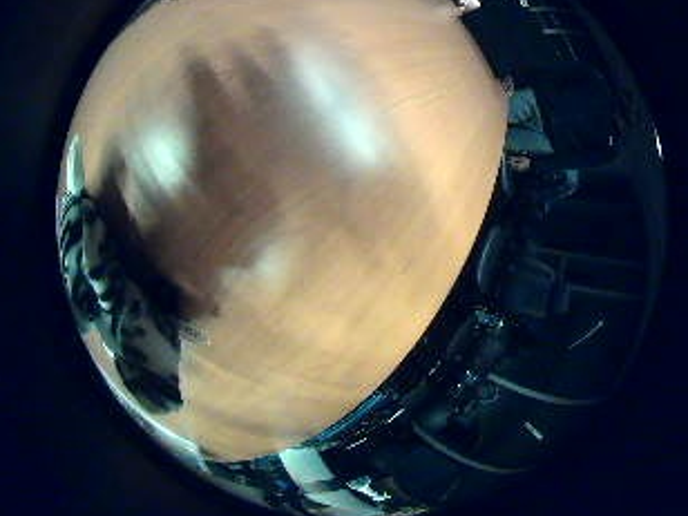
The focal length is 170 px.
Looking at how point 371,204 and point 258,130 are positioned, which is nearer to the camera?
point 258,130

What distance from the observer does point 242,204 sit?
9.1cm

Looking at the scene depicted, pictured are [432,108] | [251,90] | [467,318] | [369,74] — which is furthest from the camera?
[467,318]

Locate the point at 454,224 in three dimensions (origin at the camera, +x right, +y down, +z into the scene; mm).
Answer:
(151, -39, 194)

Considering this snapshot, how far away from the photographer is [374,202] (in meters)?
0.13

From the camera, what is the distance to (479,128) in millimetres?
179

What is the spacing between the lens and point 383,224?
14.0cm

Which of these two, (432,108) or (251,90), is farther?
(432,108)

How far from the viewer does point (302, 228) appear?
113 mm

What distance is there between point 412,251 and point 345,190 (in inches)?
3.82

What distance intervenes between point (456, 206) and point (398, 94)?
0.16 m

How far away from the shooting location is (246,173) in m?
0.09

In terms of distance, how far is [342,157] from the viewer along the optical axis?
10.7cm

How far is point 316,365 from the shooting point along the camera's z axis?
6.10 inches

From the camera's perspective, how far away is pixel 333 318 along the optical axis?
0.15 metres

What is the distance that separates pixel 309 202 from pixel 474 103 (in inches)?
14.48

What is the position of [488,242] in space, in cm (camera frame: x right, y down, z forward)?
(99.9, -5.2, 90.7)

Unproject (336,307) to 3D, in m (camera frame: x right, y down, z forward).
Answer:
(-0.007, 0.042, 0.144)

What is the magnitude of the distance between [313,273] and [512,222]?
2.02 metres

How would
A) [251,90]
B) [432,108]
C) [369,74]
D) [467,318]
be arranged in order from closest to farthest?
[251,90], [369,74], [432,108], [467,318]

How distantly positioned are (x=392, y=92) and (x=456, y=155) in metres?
0.13

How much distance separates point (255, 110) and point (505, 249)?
73.44 inches

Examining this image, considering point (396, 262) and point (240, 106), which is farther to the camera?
point (396, 262)
